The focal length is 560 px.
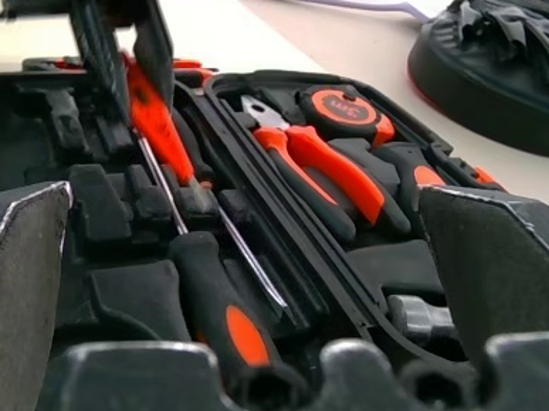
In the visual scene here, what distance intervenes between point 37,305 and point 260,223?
0.192 m

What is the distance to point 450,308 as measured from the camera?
0.098m

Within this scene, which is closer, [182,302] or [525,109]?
[182,302]

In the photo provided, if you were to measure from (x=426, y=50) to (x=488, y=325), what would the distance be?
484 millimetres

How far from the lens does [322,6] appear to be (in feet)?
2.343

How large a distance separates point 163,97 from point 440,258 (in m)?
0.226

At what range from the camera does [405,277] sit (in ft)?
0.860

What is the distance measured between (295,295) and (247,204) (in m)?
0.055

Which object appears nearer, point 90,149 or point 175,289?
point 175,289

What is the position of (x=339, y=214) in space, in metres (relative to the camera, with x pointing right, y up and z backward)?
(0.030, -0.004, -0.273)

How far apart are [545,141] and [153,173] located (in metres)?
0.353

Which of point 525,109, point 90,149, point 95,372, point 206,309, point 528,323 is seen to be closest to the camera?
point 95,372

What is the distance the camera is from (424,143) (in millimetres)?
381

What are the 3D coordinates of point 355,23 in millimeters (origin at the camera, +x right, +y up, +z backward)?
(96, 220, -683)

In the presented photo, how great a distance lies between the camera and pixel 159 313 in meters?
0.206

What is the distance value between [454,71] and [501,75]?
37 millimetres

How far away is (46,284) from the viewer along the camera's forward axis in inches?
3.33

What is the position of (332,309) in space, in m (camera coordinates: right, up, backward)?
(0.023, -0.042, -0.234)

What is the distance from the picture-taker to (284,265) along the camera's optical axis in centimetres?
25.3

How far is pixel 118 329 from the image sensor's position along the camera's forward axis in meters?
0.201

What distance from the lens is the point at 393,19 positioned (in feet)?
2.412

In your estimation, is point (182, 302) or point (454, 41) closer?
point (182, 302)

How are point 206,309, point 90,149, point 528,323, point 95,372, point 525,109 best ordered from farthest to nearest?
1. point 525,109
2. point 90,149
3. point 206,309
4. point 528,323
5. point 95,372
